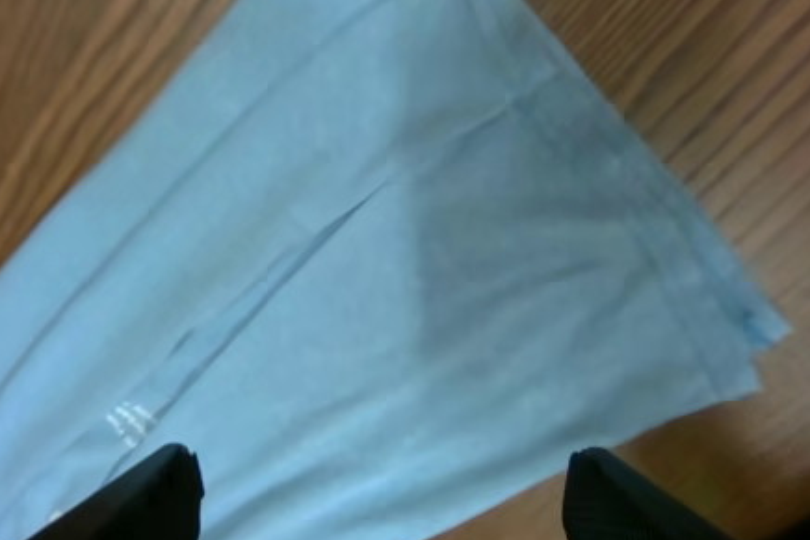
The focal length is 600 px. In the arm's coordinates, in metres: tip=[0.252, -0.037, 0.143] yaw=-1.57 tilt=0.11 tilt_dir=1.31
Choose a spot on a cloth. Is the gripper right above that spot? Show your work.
Cloth: at (379, 281)
Spot straight below the gripper: (424, 196)
Offset right in the picture ≈ -0.017 m
Offset up in the picture ≈ -0.037 m
Picture right, in the arm's axes = (cos(yaw), sin(yaw)) = (cos(-1.57), sin(-1.57)) = (0.001, -1.000)
Picture up, in the arm's axes = (-sin(yaw), cos(yaw)) = (1.000, 0.001)
Move = offset right × picture right + offset up × picture up = -0.017 × (0.001, -1.000) + (-0.037) × (1.000, 0.001) = (-0.037, 0.017) m
New position = tip + move = (0.252, -0.037) + (-0.037, 0.017) = (0.215, -0.020) m
Distance to move = √((-0.037)² + 0.017²) = 0.041 m
Lined up (within 0.02 m)? 0.041 ≥ 0.02, so no
